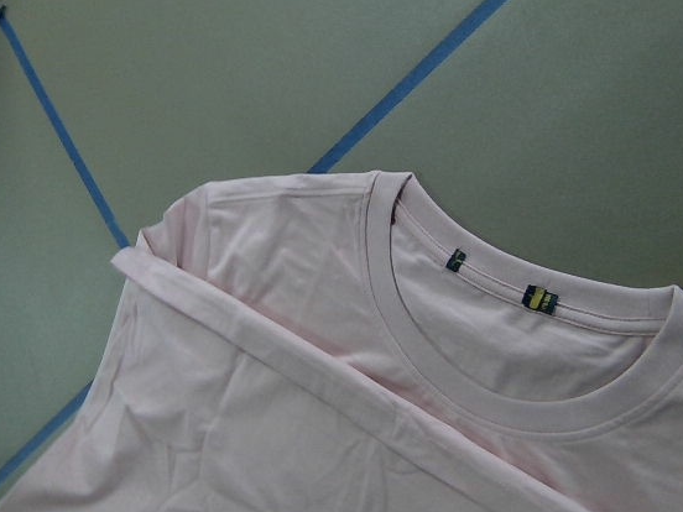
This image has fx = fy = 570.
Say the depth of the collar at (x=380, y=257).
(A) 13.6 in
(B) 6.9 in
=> A
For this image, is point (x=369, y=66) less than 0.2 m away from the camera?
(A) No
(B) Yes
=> A
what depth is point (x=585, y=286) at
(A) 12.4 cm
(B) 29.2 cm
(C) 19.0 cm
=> B
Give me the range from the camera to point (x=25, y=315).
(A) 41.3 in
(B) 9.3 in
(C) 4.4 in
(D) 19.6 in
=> D
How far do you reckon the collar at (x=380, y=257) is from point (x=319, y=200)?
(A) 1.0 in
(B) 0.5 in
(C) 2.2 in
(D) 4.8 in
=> C
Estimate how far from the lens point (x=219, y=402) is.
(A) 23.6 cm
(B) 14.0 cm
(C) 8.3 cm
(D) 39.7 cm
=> D
